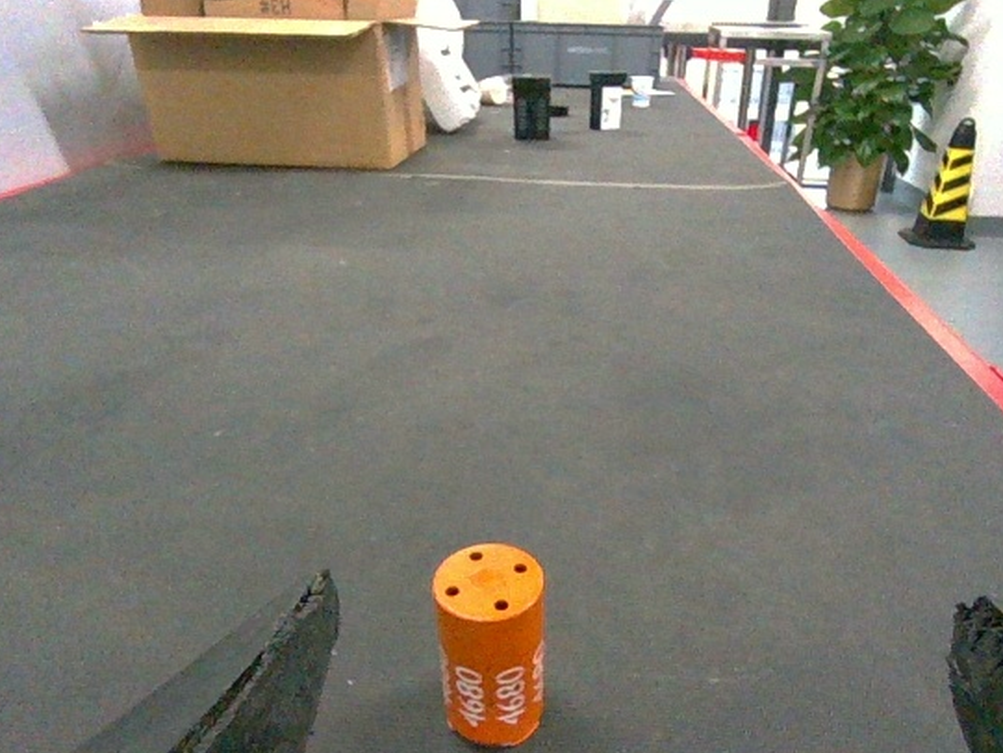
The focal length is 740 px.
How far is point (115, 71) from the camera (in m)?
1.484
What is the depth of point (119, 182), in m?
1.284
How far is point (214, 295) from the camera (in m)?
0.816
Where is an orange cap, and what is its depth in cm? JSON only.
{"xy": [490, 587], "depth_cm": 29.9}
